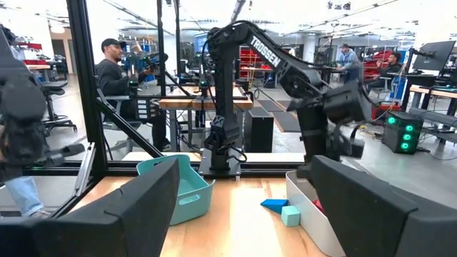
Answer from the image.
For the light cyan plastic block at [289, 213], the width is 37 millimetres.
